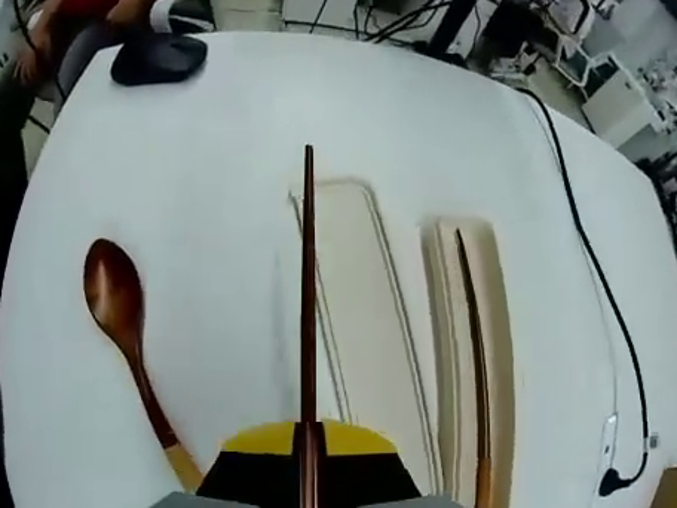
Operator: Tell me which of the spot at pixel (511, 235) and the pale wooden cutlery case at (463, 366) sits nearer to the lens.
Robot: I'd say the pale wooden cutlery case at (463, 366).
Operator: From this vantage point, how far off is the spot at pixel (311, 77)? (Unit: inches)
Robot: Close to 10.4 in.
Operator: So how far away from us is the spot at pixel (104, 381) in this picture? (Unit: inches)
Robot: About 5.5 in from the camera.
